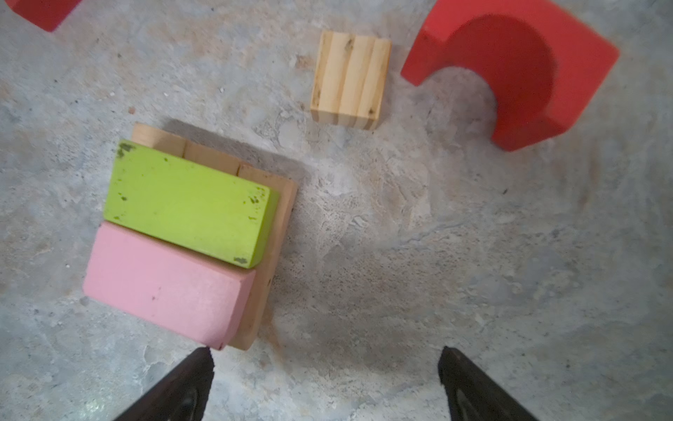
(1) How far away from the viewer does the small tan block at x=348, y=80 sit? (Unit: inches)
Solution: 3.8
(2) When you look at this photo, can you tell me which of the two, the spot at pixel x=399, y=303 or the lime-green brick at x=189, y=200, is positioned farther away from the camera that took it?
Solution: spot at pixel x=399, y=303
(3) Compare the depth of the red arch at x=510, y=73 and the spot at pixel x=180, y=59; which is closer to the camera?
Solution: red arch at x=510, y=73
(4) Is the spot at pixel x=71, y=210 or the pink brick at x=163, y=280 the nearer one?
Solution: pink brick at x=163, y=280
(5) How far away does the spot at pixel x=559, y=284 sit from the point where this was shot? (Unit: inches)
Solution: 4.4
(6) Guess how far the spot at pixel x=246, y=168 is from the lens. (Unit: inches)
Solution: 4.0
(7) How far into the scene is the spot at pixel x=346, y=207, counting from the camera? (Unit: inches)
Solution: 4.5
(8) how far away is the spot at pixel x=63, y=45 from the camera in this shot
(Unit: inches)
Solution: 4.6
